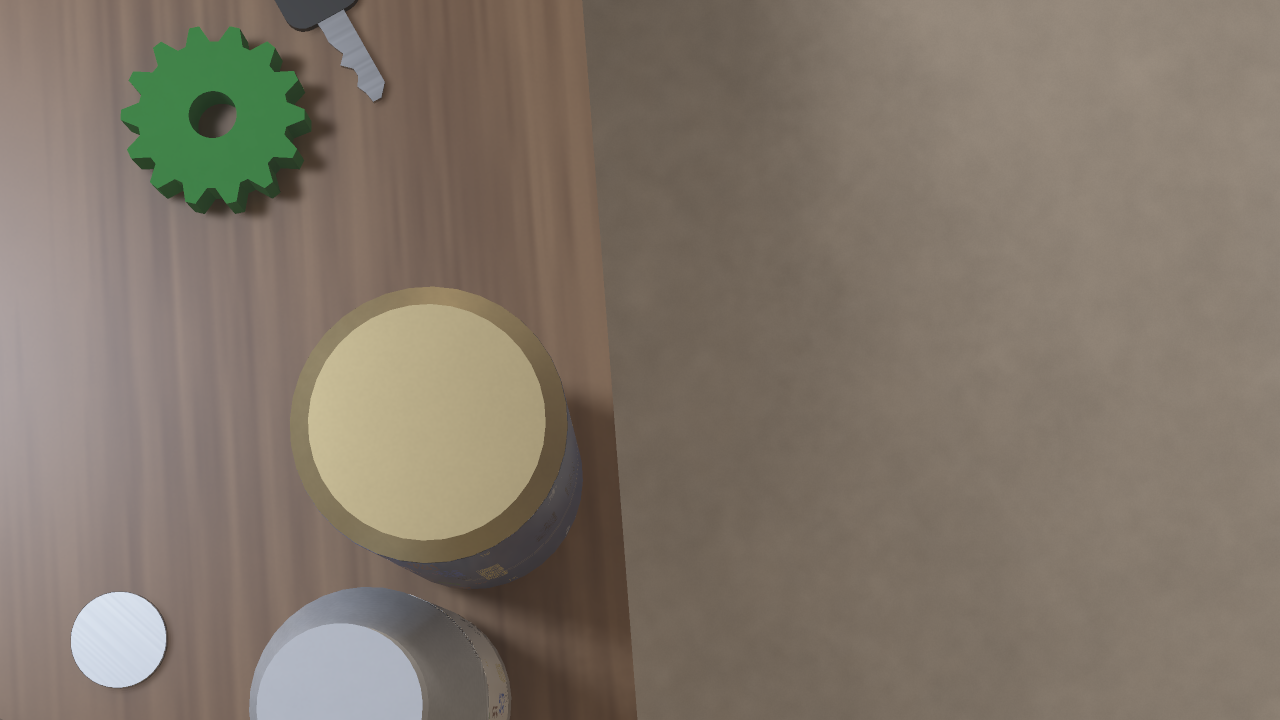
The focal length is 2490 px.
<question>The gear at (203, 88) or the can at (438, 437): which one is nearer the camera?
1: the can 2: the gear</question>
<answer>1</answer>
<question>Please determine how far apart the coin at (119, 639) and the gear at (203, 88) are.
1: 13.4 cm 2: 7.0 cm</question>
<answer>1</answer>
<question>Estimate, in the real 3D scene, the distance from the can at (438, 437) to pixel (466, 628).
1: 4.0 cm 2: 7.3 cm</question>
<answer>2</answer>
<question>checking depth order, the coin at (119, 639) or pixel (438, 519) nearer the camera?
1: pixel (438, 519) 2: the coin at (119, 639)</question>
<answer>1</answer>
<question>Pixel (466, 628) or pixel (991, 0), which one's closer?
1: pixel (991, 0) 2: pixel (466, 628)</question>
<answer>2</answer>
